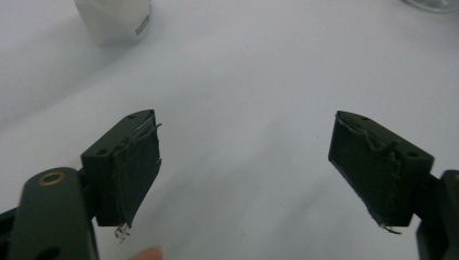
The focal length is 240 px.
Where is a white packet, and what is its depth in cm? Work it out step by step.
Pixel: (115, 18)
Opposite edges: (84, 22), (148, 22)
Size in pixels = 148 - 84 = 64 px
Physical size: about 4.4 cm
Distance from the camera = focal length * physical size / size in pixels = 240 * 4.4 / 64 = 16.5 cm
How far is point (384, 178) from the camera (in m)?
0.07
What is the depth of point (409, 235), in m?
0.12
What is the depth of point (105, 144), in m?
0.07
